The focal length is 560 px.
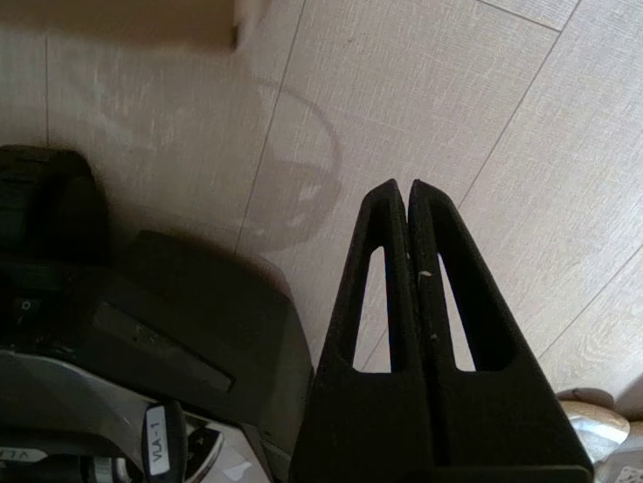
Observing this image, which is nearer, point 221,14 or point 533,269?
point 221,14

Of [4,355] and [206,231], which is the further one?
[206,231]

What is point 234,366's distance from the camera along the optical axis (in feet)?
1.493

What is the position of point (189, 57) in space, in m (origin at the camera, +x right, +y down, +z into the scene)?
(-0.110, -0.155, 0.483)

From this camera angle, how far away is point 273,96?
0.499 m

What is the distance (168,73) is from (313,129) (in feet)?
0.437

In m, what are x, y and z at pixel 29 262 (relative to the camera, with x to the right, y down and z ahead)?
(-0.204, 0.015, 0.415)

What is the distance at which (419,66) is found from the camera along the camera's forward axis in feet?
1.523

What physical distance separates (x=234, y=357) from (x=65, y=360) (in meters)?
0.133

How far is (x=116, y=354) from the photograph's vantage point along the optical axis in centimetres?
38.6

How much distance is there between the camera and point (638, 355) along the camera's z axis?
67.6 centimetres

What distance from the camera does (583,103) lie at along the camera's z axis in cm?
47.0

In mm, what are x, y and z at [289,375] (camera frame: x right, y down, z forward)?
(-29, 129, 561)

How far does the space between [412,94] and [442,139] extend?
5.3cm

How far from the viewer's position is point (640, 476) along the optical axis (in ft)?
2.484

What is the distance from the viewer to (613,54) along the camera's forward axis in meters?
0.439

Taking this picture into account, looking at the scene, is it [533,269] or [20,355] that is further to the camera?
[533,269]

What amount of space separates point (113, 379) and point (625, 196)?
1.535 ft

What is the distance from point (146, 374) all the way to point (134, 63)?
264mm

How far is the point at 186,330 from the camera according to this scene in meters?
0.443

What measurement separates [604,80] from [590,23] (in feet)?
0.173
